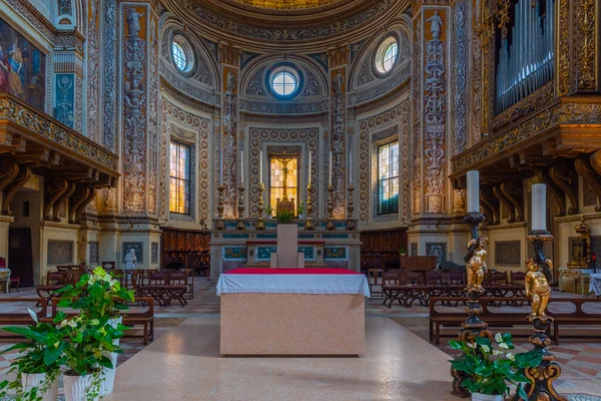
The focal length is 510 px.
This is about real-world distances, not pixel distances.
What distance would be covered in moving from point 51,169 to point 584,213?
13.6 meters

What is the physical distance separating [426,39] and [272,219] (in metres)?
8.71

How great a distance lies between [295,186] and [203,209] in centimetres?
462

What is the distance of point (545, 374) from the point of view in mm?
3523

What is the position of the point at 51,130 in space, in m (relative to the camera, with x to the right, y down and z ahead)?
(-5.55, -1.55, 11.45)

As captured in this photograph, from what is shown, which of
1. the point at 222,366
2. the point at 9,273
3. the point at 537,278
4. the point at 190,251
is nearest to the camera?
the point at 537,278

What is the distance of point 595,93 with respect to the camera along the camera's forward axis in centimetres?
1063

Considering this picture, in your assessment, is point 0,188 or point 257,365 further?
point 0,188

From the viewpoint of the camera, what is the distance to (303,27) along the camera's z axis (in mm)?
24734

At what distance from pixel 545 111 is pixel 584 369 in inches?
253

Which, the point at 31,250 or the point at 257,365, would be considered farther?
the point at 31,250

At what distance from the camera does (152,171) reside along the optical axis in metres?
19.0

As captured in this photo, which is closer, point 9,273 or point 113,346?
point 113,346

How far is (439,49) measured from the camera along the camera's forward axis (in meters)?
18.3

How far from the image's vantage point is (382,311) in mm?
9391

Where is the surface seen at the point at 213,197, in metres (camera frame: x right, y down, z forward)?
(-4.01, -0.12, 23.72)

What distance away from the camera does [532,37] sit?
1282 centimetres

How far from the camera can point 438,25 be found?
1841 centimetres

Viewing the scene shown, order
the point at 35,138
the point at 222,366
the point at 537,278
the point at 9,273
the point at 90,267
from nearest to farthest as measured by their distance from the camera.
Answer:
the point at 537,278
the point at 222,366
the point at 35,138
the point at 9,273
the point at 90,267

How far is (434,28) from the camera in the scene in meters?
18.4

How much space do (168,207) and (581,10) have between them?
16177mm

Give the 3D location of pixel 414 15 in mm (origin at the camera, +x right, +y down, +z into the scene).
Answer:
(4325, -7031, 19516)

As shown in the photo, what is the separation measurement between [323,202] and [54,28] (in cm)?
1338
